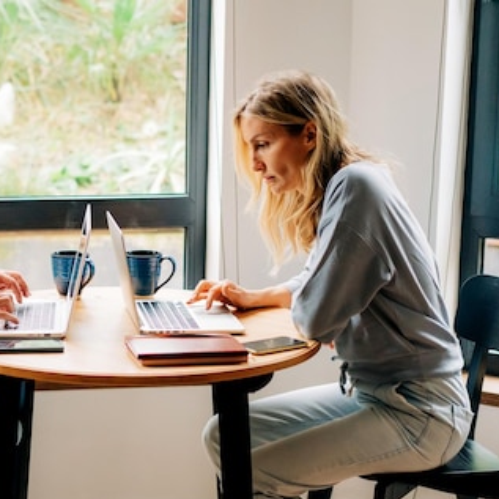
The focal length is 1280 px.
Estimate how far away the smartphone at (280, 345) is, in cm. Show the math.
Edge pixels: (247, 349), (306, 340)
Physical size parallel to the image plane: about 11.7 cm
Apparent size = sqrt((306 - 247)^2 + (349 - 340)^2) = 60 px
Depth = focal length * physical size / apparent size = 1280 * 11.7 / 60 = 249.6 cm
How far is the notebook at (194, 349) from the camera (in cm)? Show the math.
Edge pixels: (128, 351), (248, 351)
Physical size parallel to the image plane: about 22.3 cm
Apparent size = 248 - 128 = 120 px
Depth = focal length * physical size / apparent size = 1280 * 22.3 / 120 = 237.9 cm
